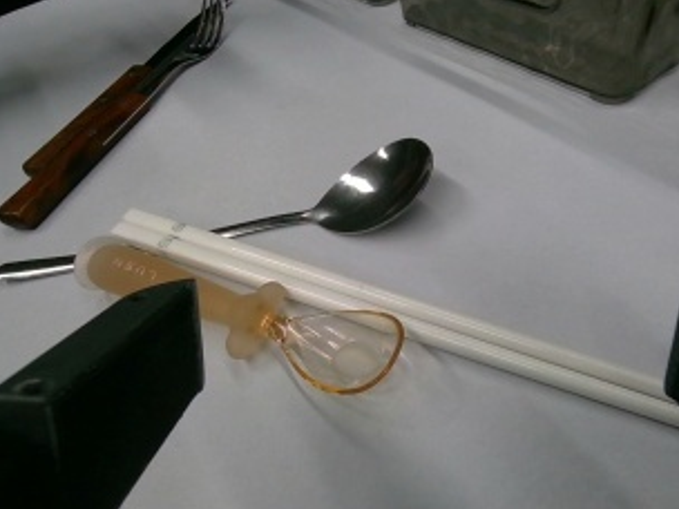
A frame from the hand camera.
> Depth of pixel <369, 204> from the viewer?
17.3cm
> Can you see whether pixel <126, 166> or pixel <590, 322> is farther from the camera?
pixel <126, 166>
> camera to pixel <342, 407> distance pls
13.9cm
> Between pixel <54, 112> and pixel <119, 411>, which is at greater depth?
pixel <54, 112>
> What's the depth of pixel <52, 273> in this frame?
20.9cm
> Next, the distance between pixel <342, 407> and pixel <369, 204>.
7.1cm
